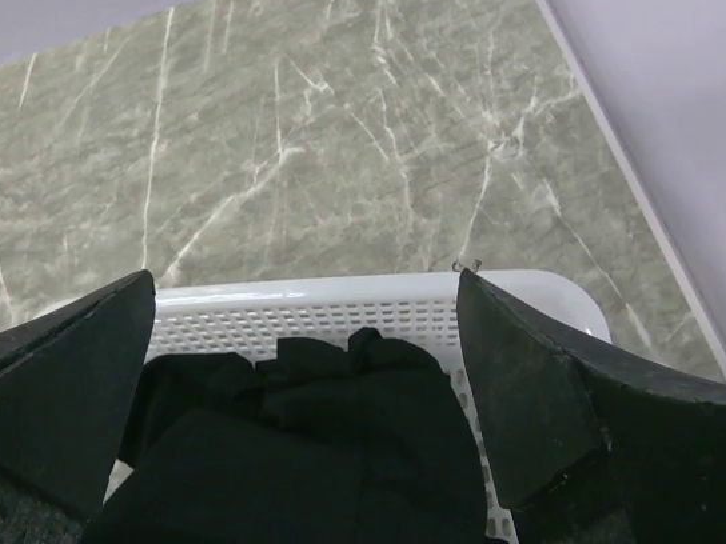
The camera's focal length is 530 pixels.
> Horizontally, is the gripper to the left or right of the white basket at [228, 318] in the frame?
right
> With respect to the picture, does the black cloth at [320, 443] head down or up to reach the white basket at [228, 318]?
up
